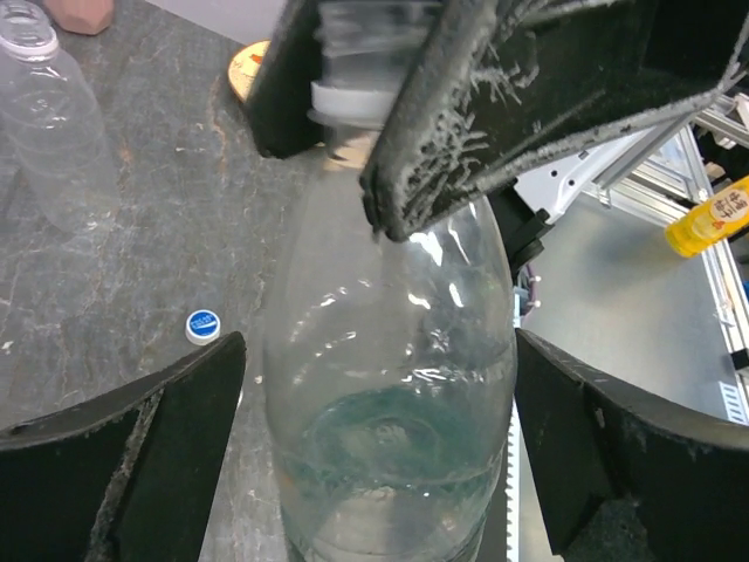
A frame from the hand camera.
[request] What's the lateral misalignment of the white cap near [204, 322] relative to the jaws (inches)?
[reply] 6.4 in to the left
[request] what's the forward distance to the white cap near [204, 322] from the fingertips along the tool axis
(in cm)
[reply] 16.0 cm
